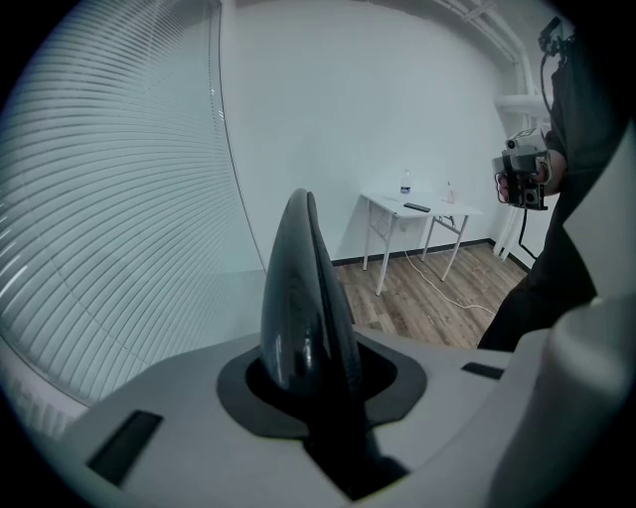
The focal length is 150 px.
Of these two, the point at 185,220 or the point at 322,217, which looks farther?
the point at 322,217

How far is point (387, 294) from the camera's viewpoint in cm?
126.0

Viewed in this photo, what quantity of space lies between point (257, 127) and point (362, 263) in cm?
160.1

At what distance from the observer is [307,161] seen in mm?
1059

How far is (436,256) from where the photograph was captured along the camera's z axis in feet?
5.482

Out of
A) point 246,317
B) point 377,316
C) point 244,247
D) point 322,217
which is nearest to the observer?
point 246,317

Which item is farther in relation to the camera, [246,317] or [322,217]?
[322,217]

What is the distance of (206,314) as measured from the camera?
476 millimetres

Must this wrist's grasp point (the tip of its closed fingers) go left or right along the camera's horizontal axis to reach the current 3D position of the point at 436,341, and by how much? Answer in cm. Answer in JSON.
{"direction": "right", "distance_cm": 85.5}

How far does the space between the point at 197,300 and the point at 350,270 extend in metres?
1.363

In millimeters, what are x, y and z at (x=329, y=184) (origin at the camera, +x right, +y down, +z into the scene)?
(95, -573, 1174)

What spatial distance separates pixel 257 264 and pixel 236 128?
3.472 feet

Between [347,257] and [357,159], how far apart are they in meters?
0.949

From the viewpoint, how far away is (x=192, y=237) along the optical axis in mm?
466

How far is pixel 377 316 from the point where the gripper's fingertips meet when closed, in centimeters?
116.7

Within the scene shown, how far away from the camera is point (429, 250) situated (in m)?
1.716

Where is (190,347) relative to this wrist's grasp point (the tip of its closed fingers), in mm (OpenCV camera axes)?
(-425, 258, 242)

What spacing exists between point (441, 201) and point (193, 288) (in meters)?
1.686

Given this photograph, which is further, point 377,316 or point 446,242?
point 446,242

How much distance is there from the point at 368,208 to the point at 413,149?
718 mm

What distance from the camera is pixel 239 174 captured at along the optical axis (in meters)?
1.039

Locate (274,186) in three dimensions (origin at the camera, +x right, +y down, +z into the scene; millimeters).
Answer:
(-349, -545, 1130)

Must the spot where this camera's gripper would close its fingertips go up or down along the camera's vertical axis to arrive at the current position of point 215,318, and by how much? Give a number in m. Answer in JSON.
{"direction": "down", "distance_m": 0.221}

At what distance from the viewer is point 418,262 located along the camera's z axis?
63.14 inches

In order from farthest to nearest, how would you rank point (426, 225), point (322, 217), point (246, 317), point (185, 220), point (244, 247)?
point (426, 225), point (322, 217), point (244, 247), point (246, 317), point (185, 220)

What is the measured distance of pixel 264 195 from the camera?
1.160 metres

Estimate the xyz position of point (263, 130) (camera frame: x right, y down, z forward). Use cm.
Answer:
(-39.9, -91.0, 89.1)
